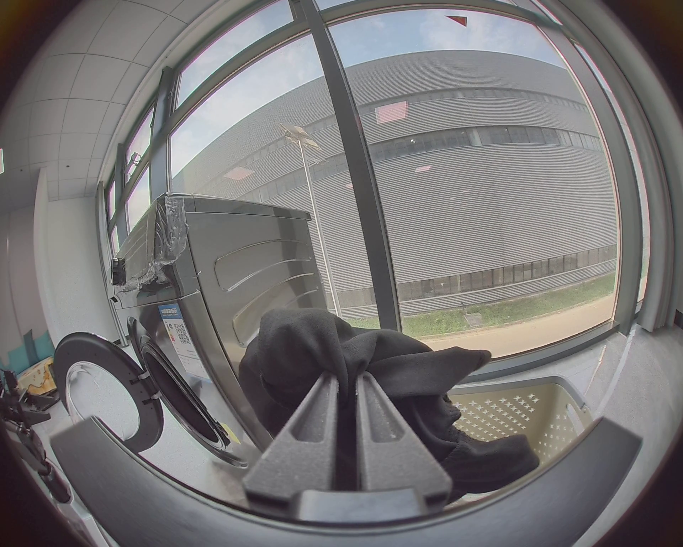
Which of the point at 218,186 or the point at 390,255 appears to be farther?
the point at 218,186

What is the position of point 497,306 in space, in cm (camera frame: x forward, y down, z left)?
(60.5, 13.8, -62.2)

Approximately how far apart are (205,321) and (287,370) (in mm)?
180

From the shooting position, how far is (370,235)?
60.6cm

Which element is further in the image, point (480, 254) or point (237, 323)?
point (480, 254)

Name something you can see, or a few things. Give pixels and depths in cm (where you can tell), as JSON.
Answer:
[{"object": "garment", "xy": [305, 348], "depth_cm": 8.1}, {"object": "basket", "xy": [540, 414]}]

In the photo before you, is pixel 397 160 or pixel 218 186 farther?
pixel 218 186

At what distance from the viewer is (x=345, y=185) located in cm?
70.4

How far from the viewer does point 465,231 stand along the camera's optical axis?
57.6cm

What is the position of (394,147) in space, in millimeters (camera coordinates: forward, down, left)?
(585, -455, -188)

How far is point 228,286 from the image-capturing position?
0.235 m

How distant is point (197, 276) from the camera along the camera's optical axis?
0.189m

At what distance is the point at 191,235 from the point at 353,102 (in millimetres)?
694

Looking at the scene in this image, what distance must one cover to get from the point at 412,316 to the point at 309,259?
48.8cm

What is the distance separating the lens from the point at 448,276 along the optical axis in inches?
24.86

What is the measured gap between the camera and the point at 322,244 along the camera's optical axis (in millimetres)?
753

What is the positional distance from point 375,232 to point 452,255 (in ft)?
0.976

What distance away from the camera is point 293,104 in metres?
0.707
